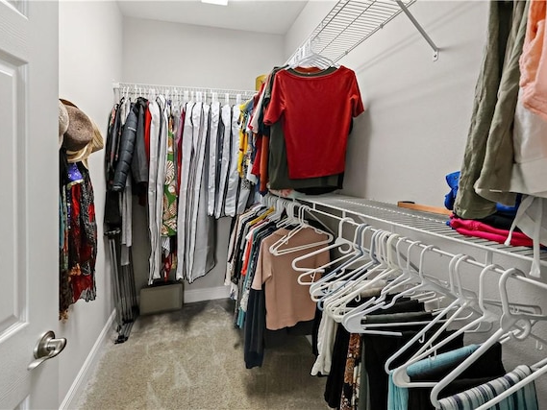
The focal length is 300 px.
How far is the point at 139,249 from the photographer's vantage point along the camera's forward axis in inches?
116

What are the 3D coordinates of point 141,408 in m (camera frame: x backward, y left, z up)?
(-1.71, 0.73, -1.13)

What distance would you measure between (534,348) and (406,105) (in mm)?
997

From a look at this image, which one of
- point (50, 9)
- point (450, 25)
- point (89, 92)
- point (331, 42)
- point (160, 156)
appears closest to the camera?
point (50, 9)

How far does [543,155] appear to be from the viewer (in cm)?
44

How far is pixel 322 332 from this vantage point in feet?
3.74

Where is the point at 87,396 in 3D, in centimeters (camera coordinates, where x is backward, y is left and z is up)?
(-182, 109, -112)

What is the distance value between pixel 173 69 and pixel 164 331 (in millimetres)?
2394

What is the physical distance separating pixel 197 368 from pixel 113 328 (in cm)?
95

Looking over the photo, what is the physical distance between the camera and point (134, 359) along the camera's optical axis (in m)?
2.15

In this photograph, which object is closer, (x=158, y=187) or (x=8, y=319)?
(x=8, y=319)

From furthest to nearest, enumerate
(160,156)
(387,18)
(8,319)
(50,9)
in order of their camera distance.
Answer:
(160,156) > (387,18) > (50,9) > (8,319)

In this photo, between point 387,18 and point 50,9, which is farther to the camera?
point 387,18

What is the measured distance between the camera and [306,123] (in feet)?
5.12

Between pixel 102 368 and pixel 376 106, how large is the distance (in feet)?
7.82

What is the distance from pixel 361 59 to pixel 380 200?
0.84 m

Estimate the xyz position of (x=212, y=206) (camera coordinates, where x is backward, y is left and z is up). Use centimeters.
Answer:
(-262, 52, -2)

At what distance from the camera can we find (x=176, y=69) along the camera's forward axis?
2.97 m

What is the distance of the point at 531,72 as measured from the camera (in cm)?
40

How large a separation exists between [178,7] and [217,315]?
2764 mm

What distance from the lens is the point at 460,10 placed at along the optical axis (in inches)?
40.5

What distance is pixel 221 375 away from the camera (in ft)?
6.39

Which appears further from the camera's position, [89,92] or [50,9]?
[89,92]
